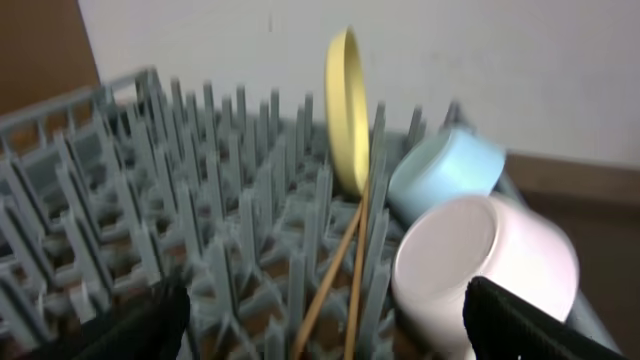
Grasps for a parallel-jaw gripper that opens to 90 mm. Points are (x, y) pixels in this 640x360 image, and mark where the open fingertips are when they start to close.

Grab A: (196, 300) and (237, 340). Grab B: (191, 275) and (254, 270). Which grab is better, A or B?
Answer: B

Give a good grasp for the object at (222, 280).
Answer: [[187, 294], [254, 256]]

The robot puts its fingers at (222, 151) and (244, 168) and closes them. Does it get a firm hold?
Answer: Yes

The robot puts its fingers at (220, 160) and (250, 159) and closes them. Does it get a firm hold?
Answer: Yes

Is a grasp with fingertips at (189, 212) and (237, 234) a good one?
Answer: No

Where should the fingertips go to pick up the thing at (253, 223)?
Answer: [[230, 221], [264, 230]]

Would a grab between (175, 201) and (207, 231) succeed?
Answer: Yes

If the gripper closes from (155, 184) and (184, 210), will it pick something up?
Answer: No

